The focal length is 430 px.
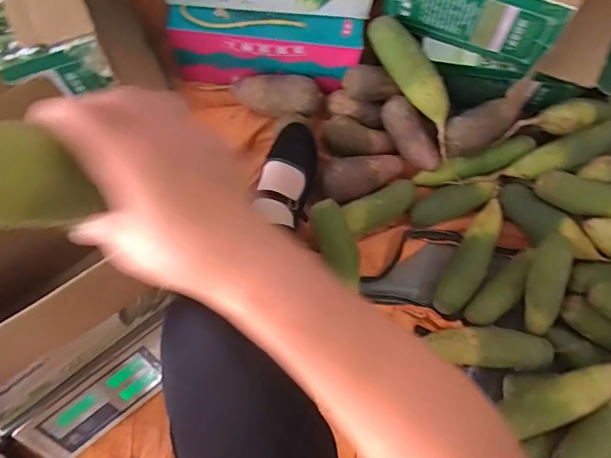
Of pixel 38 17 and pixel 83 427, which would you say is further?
pixel 83 427

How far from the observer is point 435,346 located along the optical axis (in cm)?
67.8

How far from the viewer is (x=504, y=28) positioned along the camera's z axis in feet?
2.210

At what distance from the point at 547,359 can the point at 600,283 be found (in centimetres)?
13.9

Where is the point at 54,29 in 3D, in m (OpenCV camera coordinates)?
(-0.318, -0.254, 0.543)

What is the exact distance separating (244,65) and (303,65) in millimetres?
112

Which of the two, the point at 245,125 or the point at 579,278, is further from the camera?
the point at 245,125

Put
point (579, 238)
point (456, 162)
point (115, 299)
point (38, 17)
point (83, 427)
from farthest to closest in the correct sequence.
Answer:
point (456, 162)
point (579, 238)
point (83, 427)
point (38, 17)
point (115, 299)

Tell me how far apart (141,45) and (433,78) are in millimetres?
537

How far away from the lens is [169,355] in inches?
12.86

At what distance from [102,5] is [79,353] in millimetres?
618

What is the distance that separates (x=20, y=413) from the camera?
57.2cm

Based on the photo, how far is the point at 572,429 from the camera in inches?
24.75

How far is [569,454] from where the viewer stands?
2.044ft

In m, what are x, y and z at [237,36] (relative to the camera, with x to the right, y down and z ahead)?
(-0.119, -0.334, 0.752)

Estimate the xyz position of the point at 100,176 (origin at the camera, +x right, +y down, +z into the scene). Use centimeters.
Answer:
(-9.9, -2.5, 20.7)

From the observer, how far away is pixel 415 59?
709 mm

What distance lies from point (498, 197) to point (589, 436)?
384 mm

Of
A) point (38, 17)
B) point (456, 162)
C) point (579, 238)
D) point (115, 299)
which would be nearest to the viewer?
point (115, 299)

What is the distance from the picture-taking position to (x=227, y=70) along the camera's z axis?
2.679ft

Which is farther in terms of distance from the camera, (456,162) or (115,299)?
(456,162)

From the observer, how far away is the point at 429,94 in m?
0.719

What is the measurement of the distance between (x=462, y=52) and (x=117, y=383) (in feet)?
2.543
